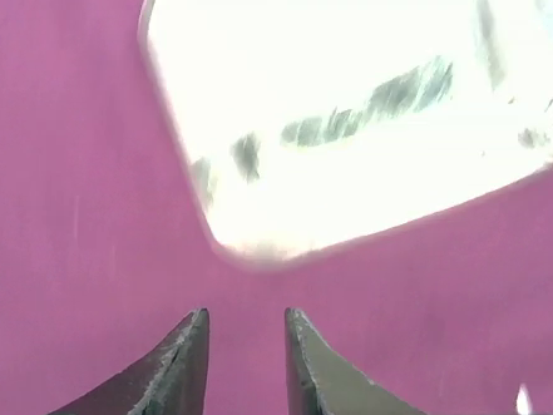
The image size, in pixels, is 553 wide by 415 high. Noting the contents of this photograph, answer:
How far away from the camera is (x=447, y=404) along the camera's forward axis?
24.2 cm

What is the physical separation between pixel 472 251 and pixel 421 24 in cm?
12.0

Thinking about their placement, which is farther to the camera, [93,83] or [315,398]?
[93,83]

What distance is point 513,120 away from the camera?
0.25 meters

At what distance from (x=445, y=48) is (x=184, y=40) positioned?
13.6cm

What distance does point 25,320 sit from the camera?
0.26 m

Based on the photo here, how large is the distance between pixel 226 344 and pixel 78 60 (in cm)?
17.2

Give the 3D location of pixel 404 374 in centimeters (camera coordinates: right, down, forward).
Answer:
(6.5, 8.5, 24.5)

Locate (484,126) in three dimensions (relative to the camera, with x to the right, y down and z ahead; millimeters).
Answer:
(106, -41, 250)

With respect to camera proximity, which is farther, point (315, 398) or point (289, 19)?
point (289, 19)

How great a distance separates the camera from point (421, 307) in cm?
24.7

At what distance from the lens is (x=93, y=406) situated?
0.250 feet

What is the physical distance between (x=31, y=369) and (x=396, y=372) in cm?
19.4

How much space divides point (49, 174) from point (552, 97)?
0.870 ft

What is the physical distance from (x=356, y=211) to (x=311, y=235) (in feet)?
0.09

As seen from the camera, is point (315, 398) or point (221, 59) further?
point (221, 59)

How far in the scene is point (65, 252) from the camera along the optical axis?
0.855 feet

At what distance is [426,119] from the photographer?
25.3 centimetres

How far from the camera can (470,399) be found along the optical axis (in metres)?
0.24

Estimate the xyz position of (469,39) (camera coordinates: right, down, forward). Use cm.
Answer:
(9.9, -8.6, 25.4)

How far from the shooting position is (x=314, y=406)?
77mm
